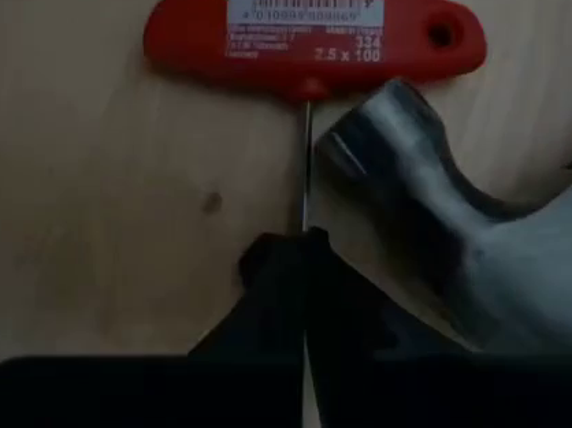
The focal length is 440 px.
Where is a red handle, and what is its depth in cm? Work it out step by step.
Location: (300, 38)
Endpoints: (144, 40), (485, 40)
Apparent size = 485 − 144 = 341 px
Real size ≈ 7.6 cm
Distance = focal length × real size ÷ apparent size = 440 × 7.6 ÷ 341 = 9.8 cm
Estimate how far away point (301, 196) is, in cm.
10.2
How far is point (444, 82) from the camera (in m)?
0.101
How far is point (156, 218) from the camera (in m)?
0.105
